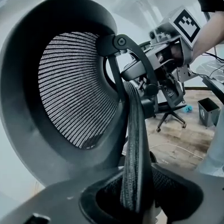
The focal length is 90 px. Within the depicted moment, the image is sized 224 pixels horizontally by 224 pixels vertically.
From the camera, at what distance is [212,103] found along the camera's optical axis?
58.6 cm

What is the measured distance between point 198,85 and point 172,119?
42.06 inches

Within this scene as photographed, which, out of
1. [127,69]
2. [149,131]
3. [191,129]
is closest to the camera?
[127,69]

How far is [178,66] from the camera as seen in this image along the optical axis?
150mm

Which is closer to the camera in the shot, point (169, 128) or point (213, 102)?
point (213, 102)

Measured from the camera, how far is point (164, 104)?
85.7 cm

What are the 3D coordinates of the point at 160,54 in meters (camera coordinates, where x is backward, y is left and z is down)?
(-0.145, -0.092, -0.126)

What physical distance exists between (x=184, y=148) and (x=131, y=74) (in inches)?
42.58

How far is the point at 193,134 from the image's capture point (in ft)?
2.434

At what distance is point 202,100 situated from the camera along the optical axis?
0.711m

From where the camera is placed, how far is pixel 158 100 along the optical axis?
2.874ft

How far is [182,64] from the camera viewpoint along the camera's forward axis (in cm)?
13.4

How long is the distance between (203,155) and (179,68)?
1.026m

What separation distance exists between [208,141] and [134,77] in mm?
1166

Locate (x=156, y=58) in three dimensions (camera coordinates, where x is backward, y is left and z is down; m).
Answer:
(-0.146, -0.083, -0.112)

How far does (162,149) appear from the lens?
2.940 feet

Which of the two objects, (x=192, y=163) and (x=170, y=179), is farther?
(x=192, y=163)
